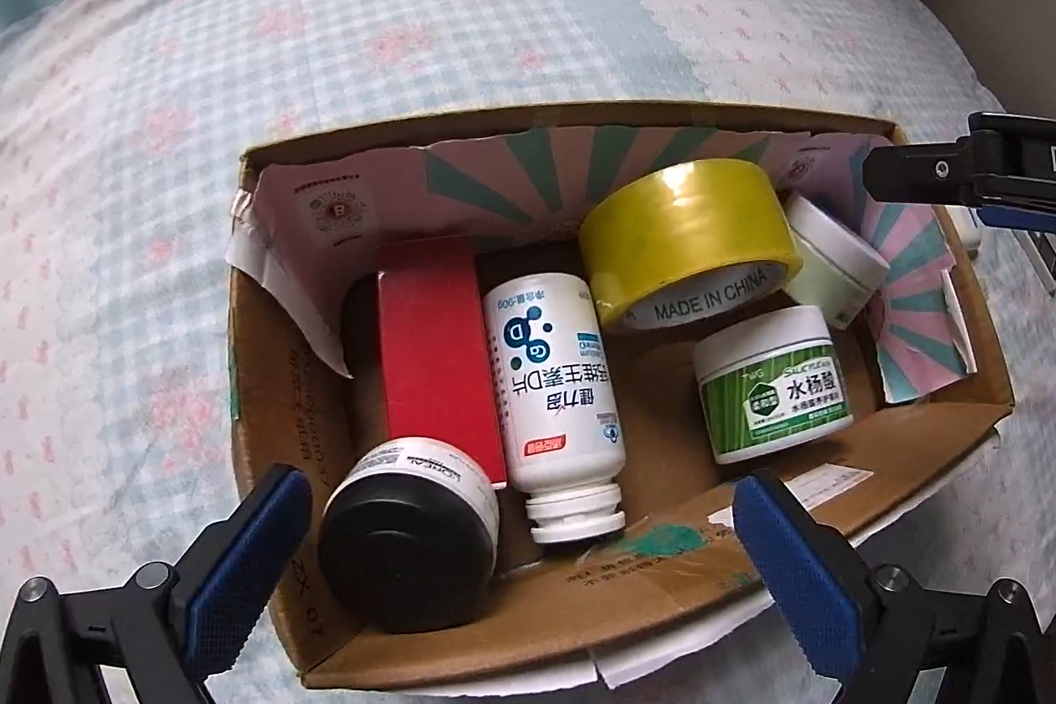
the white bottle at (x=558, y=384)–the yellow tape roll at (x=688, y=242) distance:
2.9 inches
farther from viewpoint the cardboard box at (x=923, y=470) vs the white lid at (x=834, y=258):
the white lid
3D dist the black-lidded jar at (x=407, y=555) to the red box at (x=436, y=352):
3.4 inches
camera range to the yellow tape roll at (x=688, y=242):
7.0 inches
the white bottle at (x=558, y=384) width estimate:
1.8 inches
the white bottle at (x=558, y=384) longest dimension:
4.3 inches
